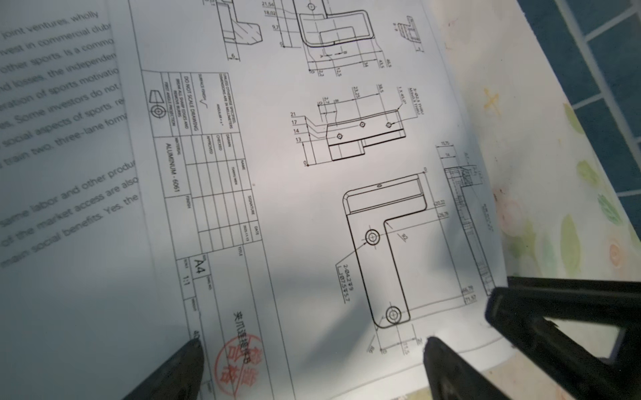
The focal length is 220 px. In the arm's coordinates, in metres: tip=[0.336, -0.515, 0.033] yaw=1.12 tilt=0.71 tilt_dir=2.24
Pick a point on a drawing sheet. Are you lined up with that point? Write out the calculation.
Drawing sheet: pixel (319, 204)
Spot straight below the gripper: (298, 335)
Offset right in the picture ≈ 0.010 m
Offset up in the picture ≈ 0.059 m
Picture right, in the arm's axes = (cos(yaw), sin(yaw)) = (cos(1.12), sin(1.12)) = (0.436, 0.900)
Picture up, in the arm's axes = (-sin(yaw), cos(yaw)) = (-0.900, 0.436)
Move = offset right * picture right + offset up * picture up = 0.010 * (0.436, 0.900) + 0.059 * (-0.900, 0.436) = (-0.049, 0.035) m
Goal = tip + move = (0.336, -0.515) + (-0.049, 0.035) = (0.287, -0.480) m
Length of the move = sqrt((-0.049)^2 + 0.035^2) = 0.060 m
Lined up (within 0.02 m)? 0.060 >= 0.02, so no
